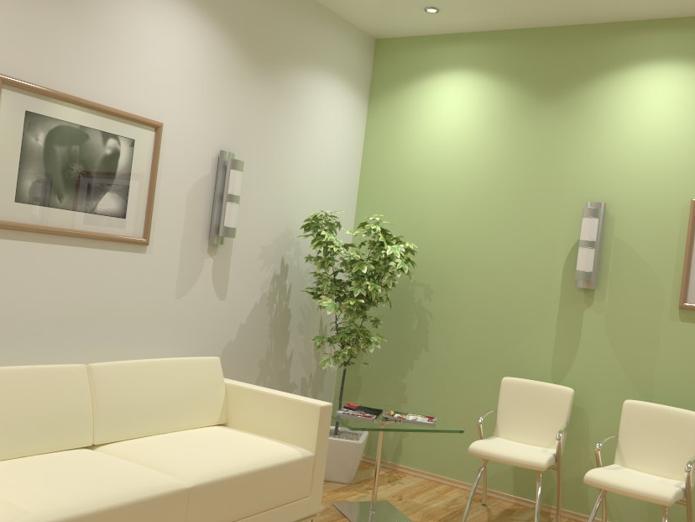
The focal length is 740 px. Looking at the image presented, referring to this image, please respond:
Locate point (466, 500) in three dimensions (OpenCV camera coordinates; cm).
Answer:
(82, 164, 506)

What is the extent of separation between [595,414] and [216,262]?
267 centimetres

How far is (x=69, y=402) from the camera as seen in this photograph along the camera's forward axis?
347 centimetres

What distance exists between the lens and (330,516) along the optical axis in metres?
4.45

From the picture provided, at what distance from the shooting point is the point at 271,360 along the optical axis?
5.30 m

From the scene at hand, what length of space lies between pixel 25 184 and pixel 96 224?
17.5 inches

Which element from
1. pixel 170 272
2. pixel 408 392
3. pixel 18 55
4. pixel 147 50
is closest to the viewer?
pixel 18 55

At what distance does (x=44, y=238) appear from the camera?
147 inches

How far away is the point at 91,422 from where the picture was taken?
3.57 m

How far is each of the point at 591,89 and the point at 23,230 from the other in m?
3.65

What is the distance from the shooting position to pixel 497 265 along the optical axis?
5.32 meters

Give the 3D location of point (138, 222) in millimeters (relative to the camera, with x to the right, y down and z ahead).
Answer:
(-1163, -214, 4196)

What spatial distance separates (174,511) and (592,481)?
231 centimetres

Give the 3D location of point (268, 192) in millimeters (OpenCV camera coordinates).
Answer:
(-538, -468, 5098)

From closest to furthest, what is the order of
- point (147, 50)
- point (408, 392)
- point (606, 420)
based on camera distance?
point (147, 50) < point (606, 420) < point (408, 392)

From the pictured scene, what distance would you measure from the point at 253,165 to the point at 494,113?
1809 millimetres

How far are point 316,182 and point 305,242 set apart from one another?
45 centimetres

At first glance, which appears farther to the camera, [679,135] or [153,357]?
[679,135]

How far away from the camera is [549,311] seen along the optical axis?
508 cm

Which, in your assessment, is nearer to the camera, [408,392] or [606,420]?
[606,420]

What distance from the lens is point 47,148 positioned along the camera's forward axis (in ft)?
12.1

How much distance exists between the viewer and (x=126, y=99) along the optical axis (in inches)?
160

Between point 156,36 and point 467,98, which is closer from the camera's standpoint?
point 156,36
